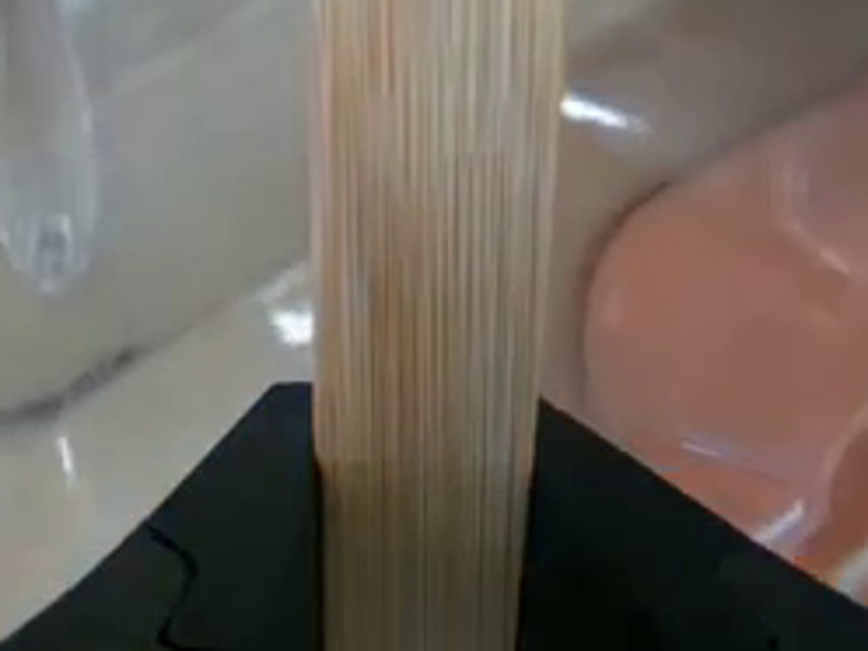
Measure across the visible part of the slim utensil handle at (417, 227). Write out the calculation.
Physical size ≈ 1.6 cm
Edges: (313, 227), (551, 227)
Apparent size = 551 − 313 = 238 px
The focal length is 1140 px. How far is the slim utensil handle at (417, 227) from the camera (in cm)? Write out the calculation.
Depth = focal length × physical size ÷ apparent size = 1140 × 1.6 ÷ 238 = 7.7 cm
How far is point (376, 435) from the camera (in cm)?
8.0
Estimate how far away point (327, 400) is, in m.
0.08
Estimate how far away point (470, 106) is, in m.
0.07
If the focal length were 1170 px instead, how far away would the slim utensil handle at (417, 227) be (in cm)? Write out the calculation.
Depth = focal length × physical size ÷ apparent size = 1170 × 1.6 ÷ 238 = 7.9 cm
